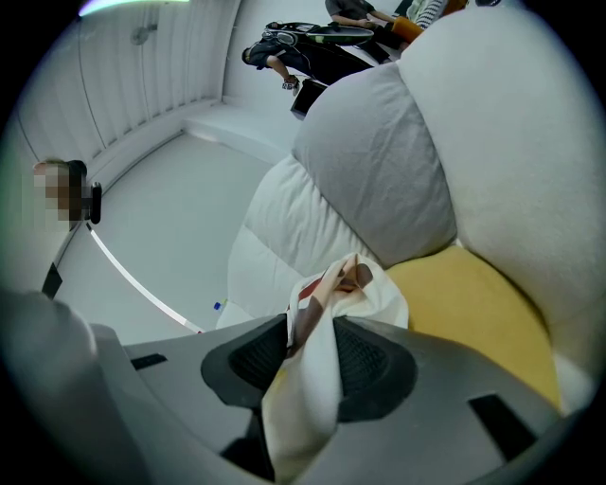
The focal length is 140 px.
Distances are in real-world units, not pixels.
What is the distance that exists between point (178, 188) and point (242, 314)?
66.12 inches

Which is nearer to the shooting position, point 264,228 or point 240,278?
point 264,228

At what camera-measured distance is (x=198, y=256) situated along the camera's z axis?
104.3 cm

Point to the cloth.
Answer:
(317, 399)

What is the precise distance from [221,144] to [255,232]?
2.25m

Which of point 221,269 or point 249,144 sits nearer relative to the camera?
point 221,269

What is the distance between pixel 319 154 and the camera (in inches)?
8.75

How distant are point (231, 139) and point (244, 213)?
4.186 ft

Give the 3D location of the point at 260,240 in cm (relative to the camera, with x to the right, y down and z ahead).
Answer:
(-12.9, -1.6, 40.6)

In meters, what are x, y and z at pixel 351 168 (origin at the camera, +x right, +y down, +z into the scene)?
(0.066, -0.111, 0.185)

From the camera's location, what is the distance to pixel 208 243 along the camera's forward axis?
1.12m

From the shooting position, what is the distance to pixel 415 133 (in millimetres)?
117

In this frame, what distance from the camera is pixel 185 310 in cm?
83.8

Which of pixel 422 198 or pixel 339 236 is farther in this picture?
pixel 339 236

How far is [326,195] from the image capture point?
268mm

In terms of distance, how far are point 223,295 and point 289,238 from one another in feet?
3.24

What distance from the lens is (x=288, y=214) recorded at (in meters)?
0.31

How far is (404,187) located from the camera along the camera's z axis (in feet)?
0.48
